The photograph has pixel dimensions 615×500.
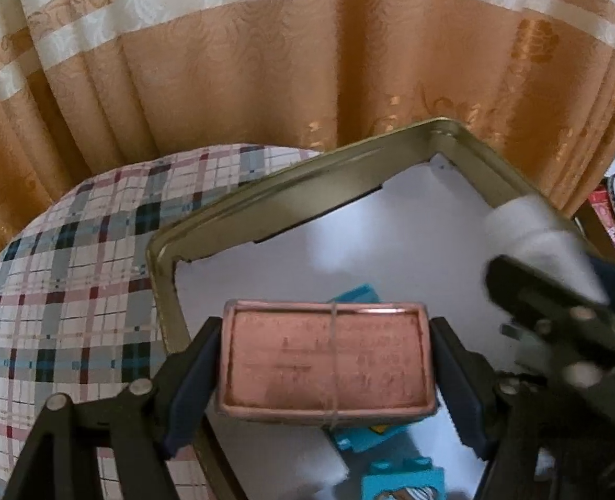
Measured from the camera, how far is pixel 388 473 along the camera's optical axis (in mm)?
94

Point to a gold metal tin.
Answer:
(282,201)

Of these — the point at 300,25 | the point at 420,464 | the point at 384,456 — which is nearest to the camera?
the point at 420,464

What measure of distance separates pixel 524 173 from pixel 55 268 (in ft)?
2.150

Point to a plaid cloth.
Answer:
[46,326]

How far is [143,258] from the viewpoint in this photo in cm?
20.2

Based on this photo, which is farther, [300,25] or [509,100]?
[509,100]

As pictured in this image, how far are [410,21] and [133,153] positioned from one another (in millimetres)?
304

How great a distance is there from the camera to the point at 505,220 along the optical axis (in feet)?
0.348

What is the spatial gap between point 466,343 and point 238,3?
0.931ft

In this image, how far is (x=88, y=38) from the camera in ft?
0.608

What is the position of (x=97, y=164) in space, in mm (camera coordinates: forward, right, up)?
(298, -240, 94)

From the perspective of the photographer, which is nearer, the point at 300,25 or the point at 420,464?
the point at 420,464

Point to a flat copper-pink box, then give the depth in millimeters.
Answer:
(327,353), 102 millimeters

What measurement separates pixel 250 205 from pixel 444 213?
0.117 m

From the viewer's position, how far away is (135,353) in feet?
0.542

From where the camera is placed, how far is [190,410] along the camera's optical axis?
7.8 cm

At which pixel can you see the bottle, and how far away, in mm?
(538,242), 92 mm

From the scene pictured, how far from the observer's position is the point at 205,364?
0.092m

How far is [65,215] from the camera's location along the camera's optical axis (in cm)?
22.2

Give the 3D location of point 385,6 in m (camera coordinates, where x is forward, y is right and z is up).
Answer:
(0.218, 0.066, 0.216)
